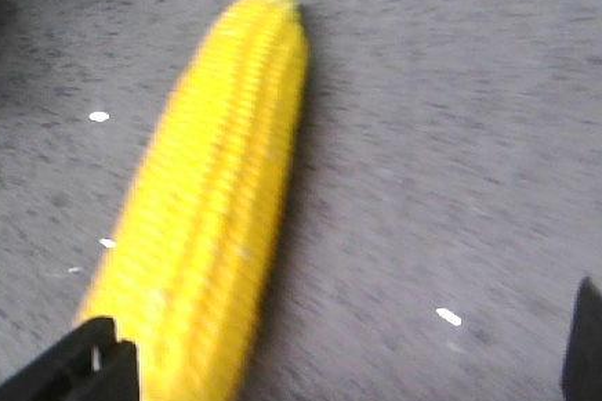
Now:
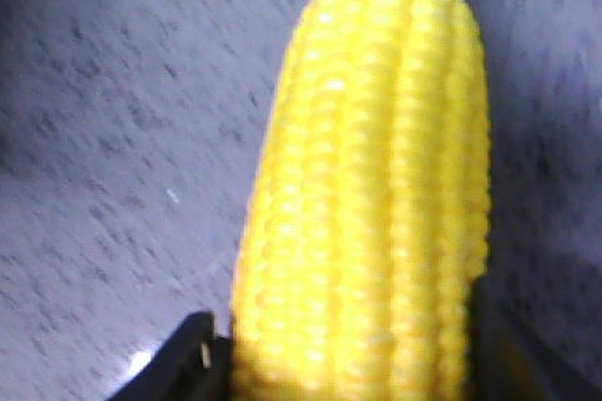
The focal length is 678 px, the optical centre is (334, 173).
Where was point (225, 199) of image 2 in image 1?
[136, 119]
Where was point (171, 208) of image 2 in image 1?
[99, 124]
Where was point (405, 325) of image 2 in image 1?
moved
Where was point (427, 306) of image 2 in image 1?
moved
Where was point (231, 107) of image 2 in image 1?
[146, 74]
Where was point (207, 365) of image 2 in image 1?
on the gripper
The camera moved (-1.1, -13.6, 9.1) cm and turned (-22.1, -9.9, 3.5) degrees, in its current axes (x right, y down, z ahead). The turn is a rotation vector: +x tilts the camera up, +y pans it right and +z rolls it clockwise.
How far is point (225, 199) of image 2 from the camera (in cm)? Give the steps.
Match in image 1: (136, 119)
Lens distortion: small
Without the rotation = (136, 119) rotated by (22.1, 9.9, -3.5) degrees = (234, -150)
Disparity in y = -150 − 199 = -349 px
Pixels from centre = -150 − 173 = -323 px
Depth = (focal length × move down − pixels from centre × move ahead) ÷ disparity = (678 × (-13.6) − (-323) × 9.1) ÷ (-349) = (-9220.8 − (-2939.3)) ÷ (-349) = -6281.5 ÷ (-349) = 18.0 cm
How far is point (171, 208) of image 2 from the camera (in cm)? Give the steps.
Match in image 1: (99, 124)
Lens distortion: small
Without the rotation = (99, 124) rotated by (22.1, 9.9, -3.5) degrees = (197, -140)
Disparity in y = -140 − 208 = -348 px
Pixels from centre = -140 − 173 = -313 px
Depth = (focal length × move down − pixels from centre × move ahead) ÷ disparity = (678 × (-13.6) − (-313) × 9.1) ÷ (-348) = (-9220.8 − (-2848.3)) ÷ (-348) = -6372.5 ÷ (-348) = 18.3 cm
